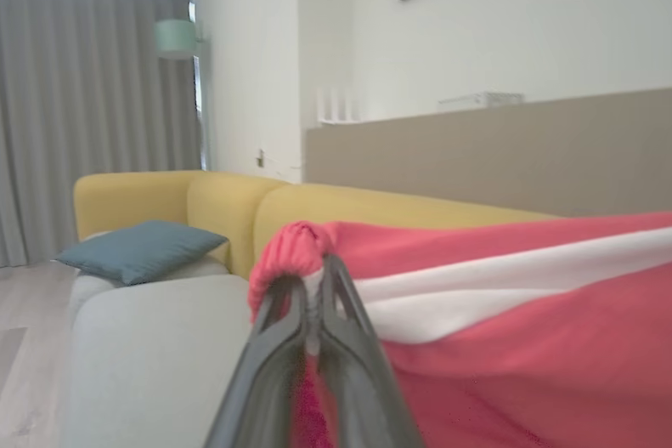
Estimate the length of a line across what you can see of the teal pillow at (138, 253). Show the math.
True size ~ 49.6 cm
Edge pixels: (82, 270), (210, 233)
Size in pixels = sqrt((210 - 82)**2 + (270 - 233)**2) = 133 px
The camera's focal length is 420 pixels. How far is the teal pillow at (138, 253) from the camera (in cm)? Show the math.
Depth = focal length * true size / size in pixels = 420 * 49.6 / 133 = 156.6 cm
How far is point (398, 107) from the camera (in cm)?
166.5
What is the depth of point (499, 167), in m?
0.948
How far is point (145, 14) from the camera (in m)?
3.264
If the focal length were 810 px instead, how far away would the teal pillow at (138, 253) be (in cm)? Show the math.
Depth = focal length * true size / size in pixels = 810 * 49.6 / 133 = 302.1 cm
